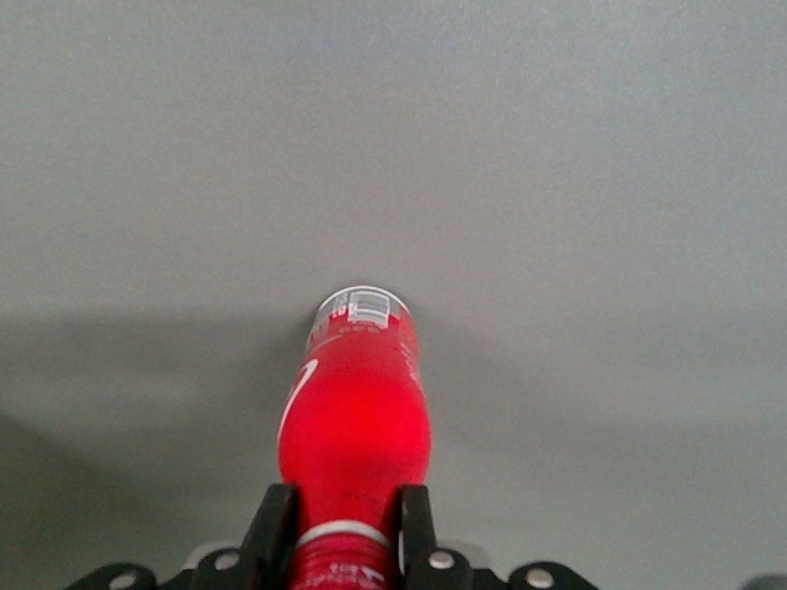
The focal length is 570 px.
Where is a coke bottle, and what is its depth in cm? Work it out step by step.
Pixel: (352, 411)
Edge pixels: (283, 479), (424, 479)
Apparent size = 424 - 283 = 141 px
Actual size ≈ 4.0 cm
Depth = focal length × actual size / apparent size = 570 × 4.0 / 141 = 16.2 cm
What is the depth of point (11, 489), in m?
0.313
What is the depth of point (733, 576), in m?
0.360
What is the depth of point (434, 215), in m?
0.276
